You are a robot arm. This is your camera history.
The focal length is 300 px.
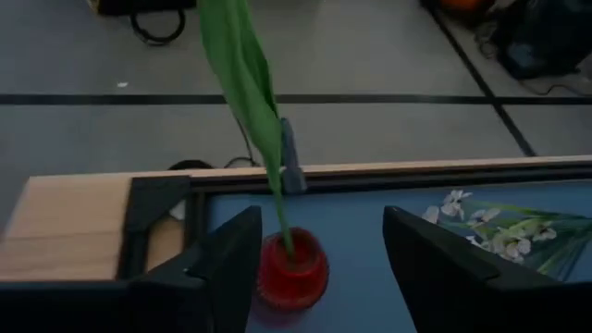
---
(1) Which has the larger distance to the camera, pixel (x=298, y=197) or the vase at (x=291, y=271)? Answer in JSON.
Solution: {"answer": "pixel (x=298, y=197)"}
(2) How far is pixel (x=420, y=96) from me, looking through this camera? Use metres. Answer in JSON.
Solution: {"answer_m": 1.94}
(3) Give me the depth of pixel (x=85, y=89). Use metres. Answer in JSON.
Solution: {"answer_m": 1.55}
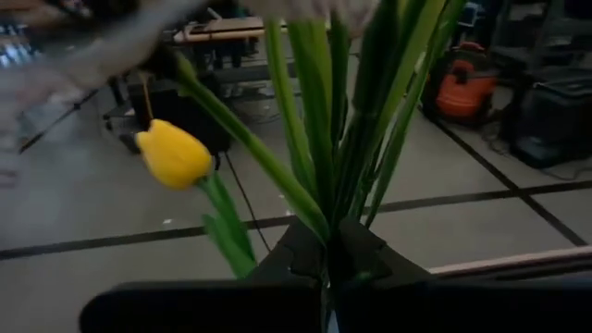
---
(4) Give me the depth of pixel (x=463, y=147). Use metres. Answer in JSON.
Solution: {"answer_m": 2.51}
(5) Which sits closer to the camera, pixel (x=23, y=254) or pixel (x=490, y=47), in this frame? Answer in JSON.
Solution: {"answer": "pixel (x=23, y=254)"}
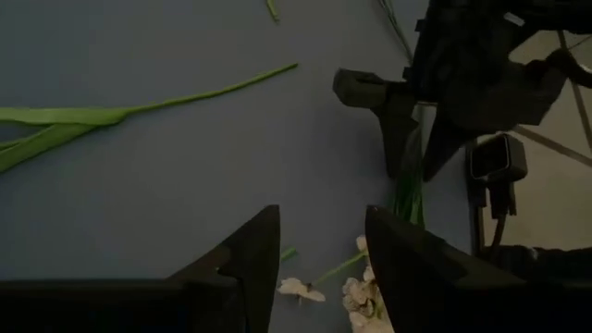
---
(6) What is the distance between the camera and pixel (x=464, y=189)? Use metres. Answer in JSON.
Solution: {"answer_m": 0.33}
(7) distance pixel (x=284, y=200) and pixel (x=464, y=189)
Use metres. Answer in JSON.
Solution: {"answer_m": 0.21}
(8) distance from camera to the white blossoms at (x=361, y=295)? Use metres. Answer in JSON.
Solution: {"answer_m": 0.24}
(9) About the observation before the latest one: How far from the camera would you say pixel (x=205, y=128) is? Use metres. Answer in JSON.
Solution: {"answer_m": 2.40}
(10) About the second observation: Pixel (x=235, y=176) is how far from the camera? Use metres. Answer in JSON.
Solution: {"answer_m": 2.27}
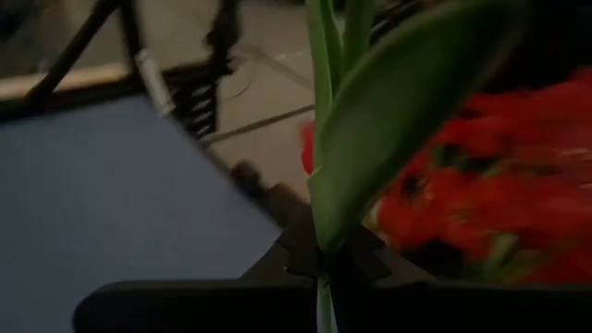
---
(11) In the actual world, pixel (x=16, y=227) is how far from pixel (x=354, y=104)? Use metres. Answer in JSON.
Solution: {"answer_m": 0.57}
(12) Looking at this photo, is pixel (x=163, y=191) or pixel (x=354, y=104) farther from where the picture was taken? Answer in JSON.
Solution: {"answer": "pixel (x=163, y=191)"}
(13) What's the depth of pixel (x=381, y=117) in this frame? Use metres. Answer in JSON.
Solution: {"answer_m": 0.07}
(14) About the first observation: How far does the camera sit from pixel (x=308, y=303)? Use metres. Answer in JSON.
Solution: {"answer_m": 0.20}
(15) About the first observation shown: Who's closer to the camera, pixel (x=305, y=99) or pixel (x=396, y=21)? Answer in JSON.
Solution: {"answer": "pixel (x=305, y=99)"}
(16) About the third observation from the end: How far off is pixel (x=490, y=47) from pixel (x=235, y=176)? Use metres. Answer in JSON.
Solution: {"answer_m": 3.42}
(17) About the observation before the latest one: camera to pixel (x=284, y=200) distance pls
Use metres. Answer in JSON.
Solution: {"answer_m": 0.26}
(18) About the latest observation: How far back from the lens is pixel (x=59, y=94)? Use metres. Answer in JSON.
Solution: {"answer_m": 0.68}
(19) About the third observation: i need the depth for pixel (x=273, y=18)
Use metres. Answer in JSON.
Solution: {"answer_m": 0.36}
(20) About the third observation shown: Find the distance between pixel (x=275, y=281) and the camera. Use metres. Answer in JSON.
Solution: {"answer_m": 0.09}
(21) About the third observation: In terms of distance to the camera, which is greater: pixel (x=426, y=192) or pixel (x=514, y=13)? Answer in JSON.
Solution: {"answer": "pixel (x=426, y=192)"}
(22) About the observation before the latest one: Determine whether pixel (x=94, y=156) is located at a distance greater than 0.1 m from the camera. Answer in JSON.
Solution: {"answer": true}
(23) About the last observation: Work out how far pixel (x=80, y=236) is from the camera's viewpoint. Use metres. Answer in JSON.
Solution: {"answer_m": 0.44}
